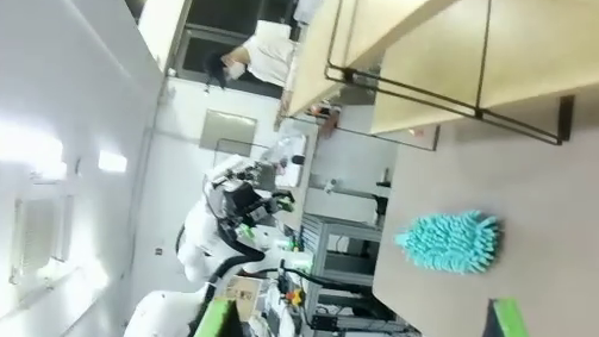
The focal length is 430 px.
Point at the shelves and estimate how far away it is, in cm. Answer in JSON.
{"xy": [503, 13], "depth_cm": 48.5}
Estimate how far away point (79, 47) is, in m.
2.320
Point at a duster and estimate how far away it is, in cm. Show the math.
Location: (449, 241)
Edges: (448, 213), (448, 272)
Span in the image = 272 - 213 = 59 px
True span: about 10.6 cm
Distance = focal length * true span / span in the image = 430 * 10.6 / 59 = 77.3 cm
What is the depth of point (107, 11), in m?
2.520
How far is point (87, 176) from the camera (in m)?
2.862
